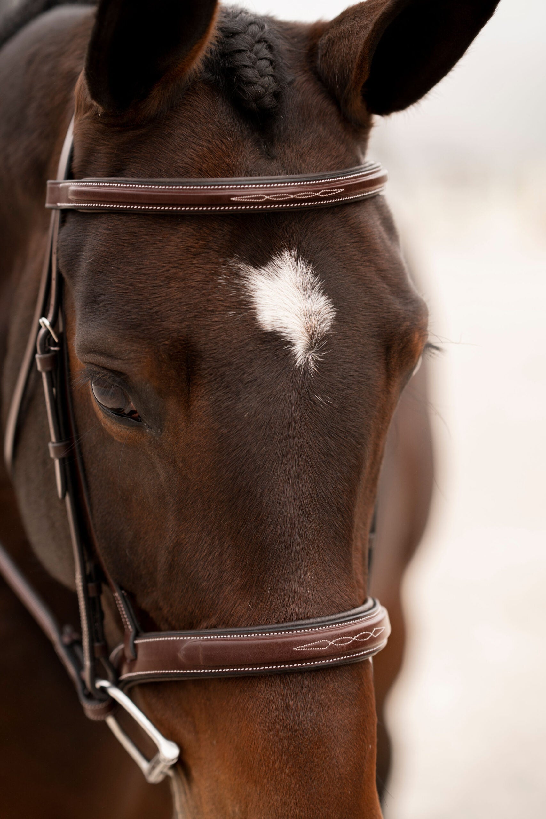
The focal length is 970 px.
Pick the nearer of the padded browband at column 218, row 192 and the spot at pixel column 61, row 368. The padded browband at column 218, row 192.
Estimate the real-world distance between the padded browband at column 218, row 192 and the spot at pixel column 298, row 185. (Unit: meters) It's about 0.058 meters.
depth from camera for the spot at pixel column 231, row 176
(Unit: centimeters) Maybe 69.4 centimeters.
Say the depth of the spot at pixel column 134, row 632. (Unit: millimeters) Roughly 766 millimeters from the viewpoint.
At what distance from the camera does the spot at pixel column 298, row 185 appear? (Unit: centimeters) Estimated at 68.7 centimeters.
